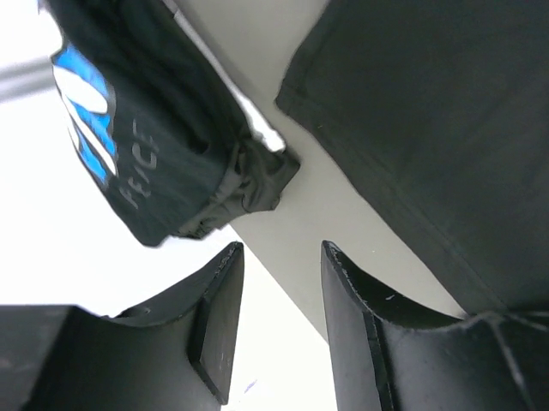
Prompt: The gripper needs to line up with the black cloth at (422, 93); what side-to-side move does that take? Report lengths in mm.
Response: Right: 74 mm

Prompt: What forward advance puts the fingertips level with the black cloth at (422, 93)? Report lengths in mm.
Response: 78 mm

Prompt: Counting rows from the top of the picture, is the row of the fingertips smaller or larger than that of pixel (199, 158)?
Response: Larger

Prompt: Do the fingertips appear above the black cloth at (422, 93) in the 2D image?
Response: No

